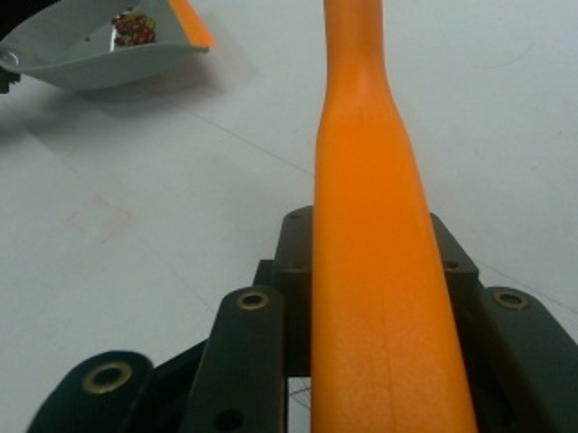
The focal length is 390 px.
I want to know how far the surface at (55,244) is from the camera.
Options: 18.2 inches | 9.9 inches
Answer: 9.9 inches
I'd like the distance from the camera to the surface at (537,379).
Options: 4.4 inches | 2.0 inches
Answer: 2.0 inches
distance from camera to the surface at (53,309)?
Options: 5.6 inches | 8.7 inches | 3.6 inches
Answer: 8.7 inches
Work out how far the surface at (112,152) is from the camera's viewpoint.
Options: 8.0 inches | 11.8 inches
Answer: 11.8 inches
